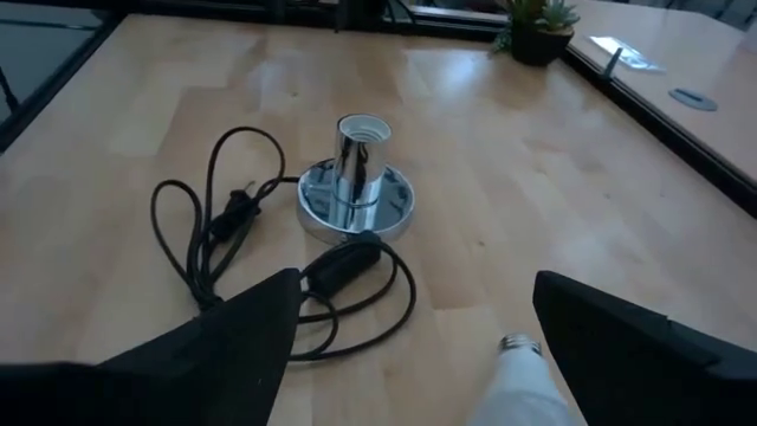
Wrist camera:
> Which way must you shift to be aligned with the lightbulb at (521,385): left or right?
right
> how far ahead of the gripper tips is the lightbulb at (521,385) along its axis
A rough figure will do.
8 cm
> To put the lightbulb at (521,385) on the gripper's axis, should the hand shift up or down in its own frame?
down
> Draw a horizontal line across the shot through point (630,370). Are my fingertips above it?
yes
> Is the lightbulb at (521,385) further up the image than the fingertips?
no
